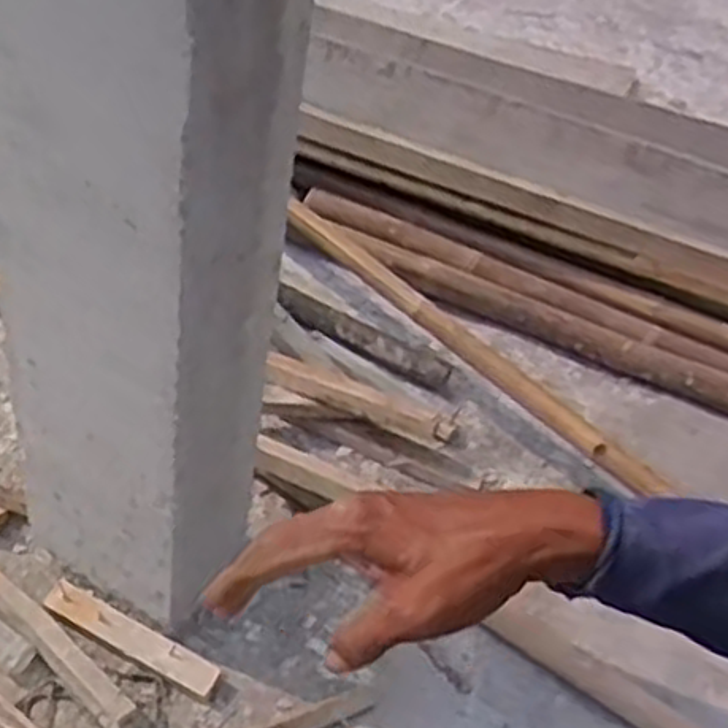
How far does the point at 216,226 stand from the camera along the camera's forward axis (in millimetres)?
1096

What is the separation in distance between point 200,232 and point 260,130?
0.485ft

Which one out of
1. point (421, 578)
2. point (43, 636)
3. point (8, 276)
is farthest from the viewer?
point (43, 636)

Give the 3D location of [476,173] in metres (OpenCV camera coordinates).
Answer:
(0.247, -0.429, 2.477)

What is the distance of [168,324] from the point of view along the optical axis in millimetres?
1151

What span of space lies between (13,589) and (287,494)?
0.53 m

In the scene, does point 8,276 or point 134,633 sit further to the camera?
point 134,633

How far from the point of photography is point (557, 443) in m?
2.15

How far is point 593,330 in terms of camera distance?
2422 mm

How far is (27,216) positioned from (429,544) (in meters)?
0.86

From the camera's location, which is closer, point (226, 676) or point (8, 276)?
point (8, 276)

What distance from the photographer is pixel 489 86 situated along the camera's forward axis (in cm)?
244.0

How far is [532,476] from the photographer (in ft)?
7.04

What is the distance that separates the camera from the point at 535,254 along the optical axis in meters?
2.51

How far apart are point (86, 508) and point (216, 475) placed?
8.54 inches

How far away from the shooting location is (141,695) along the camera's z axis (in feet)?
5.12

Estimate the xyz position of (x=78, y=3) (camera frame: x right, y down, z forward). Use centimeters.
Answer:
(-26.3, -32.6, 95.0)

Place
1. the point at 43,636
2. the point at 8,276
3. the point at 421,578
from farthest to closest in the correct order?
the point at 43,636 → the point at 8,276 → the point at 421,578

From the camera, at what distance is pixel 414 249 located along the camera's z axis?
243.1 cm

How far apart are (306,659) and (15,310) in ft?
2.45

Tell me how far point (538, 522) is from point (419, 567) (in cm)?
5.6

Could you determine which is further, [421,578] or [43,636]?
[43,636]

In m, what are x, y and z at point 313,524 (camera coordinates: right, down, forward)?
(-0.024, 0.075, 0.477)
